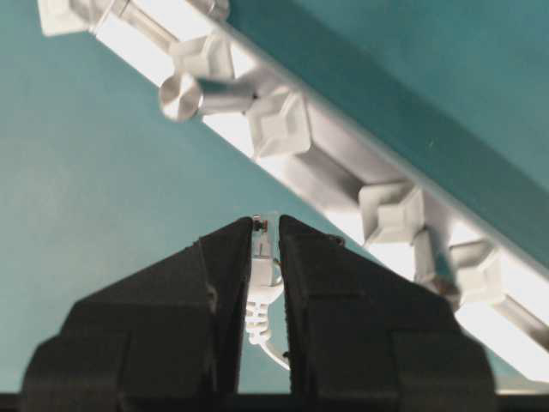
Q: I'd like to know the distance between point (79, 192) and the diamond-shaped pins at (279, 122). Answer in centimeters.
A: Approximately 11.3 centimeters.
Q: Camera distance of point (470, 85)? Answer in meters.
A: Approximately 0.197 meters.
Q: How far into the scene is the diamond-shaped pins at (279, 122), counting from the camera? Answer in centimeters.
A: Approximately 17.6 centimeters.
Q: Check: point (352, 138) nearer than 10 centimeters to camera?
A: No.
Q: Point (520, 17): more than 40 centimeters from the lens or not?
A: No.
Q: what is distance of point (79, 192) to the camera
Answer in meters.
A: Approximately 0.245 meters.
